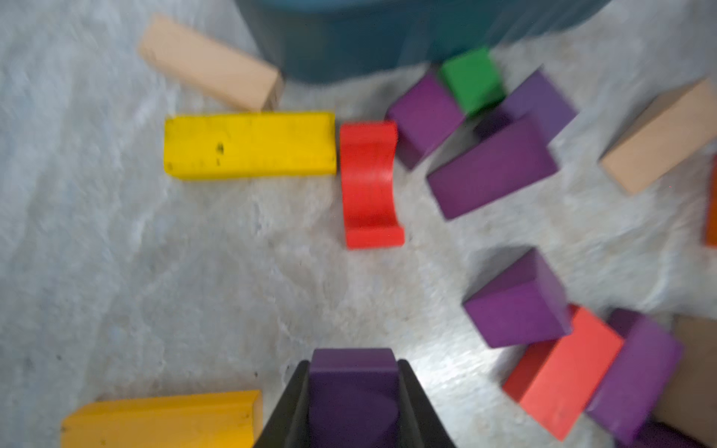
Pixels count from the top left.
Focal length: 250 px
The photo places the spot at pixel (341, 52) at a depth of 119 mm.
The real-world distance between the spot at pixel (566, 191) and the spot at pixel (87, 214) is approximately 279 mm.
The camera is separated from the spot at pixel (566, 191) by 153 mm.
Of the two, the spot at pixel (201, 422) and the spot at pixel (561, 279), the one nearest the camera is the spot at pixel (201, 422).
